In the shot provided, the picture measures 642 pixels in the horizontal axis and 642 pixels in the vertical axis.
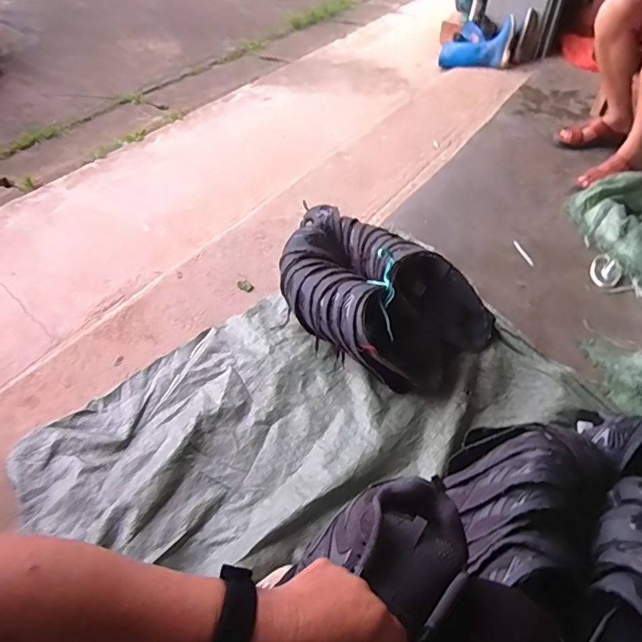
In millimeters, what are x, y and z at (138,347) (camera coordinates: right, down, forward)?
(-444, 65, 1172)

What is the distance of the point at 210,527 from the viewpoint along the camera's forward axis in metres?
0.86

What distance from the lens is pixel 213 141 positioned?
203.6 centimetres

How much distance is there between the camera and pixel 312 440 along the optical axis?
3.238 ft

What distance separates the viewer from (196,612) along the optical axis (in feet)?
0.96

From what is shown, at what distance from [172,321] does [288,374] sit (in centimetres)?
36.4

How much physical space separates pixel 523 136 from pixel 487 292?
3.346 feet

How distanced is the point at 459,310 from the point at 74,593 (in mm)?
886

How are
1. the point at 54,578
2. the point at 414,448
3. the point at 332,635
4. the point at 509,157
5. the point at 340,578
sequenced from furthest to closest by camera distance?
the point at 509,157 > the point at 414,448 > the point at 340,578 > the point at 332,635 > the point at 54,578

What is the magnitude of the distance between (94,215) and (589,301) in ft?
5.23

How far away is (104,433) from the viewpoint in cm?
98.6

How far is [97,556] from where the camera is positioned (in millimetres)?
297

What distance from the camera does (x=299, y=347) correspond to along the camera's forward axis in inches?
44.72

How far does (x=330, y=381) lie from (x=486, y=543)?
46.2 centimetres

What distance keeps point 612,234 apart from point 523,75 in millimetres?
1443

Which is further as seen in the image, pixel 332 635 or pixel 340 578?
pixel 340 578

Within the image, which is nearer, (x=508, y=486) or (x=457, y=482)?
(x=508, y=486)

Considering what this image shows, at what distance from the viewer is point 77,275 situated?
1421mm

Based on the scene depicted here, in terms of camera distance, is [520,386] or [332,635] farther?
[520,386]

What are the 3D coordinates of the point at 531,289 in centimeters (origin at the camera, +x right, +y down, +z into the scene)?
(57.4, -8.7, 131.2)

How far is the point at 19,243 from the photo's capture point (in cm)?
154.9

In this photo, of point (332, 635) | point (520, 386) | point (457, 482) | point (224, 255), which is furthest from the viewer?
point (224, 255)

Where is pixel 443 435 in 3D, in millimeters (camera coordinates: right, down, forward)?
(248, 230, 973)
